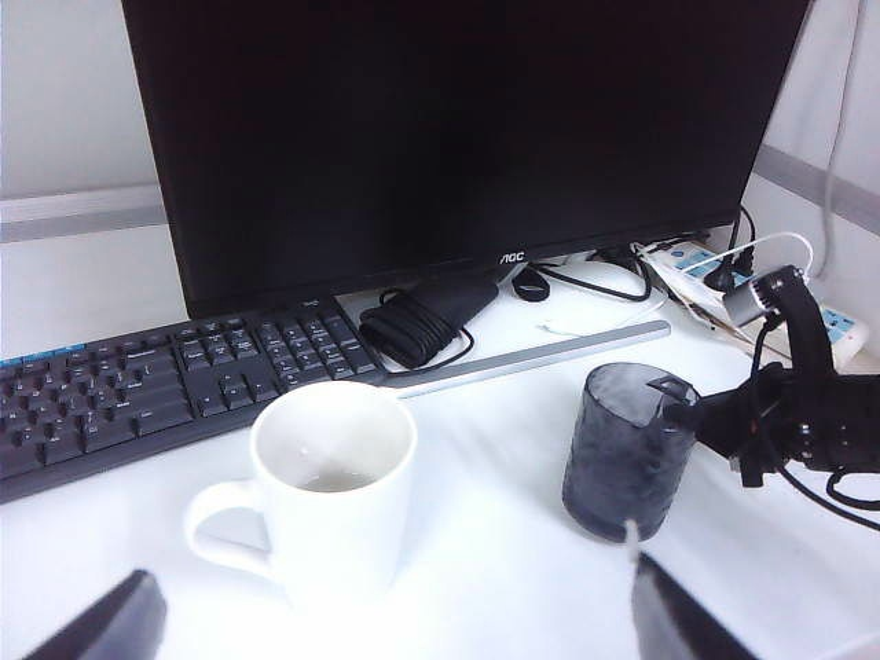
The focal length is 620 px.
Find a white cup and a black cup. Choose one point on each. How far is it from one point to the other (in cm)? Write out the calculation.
White cup: pixel (332, 443), depth ≈ 37.6 cm
Black cup: pixel (630, 453), depth ≈ 38.2 cm
Gap across the image ≈ 18.1 cm
Depth gap = 38.2 - 37.6 = 0.6 cm
Straight-line distance = √(gap across the image² + depth gap²) = √(18.1² + 0.6²) = 18.1 cm
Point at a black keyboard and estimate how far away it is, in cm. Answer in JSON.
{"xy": [87, 409], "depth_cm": 45.7}
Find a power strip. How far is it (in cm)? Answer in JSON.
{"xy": [847, 333], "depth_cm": 70.9}
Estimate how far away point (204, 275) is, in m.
0.44
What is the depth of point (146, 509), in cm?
42.1
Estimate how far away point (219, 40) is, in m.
0.35
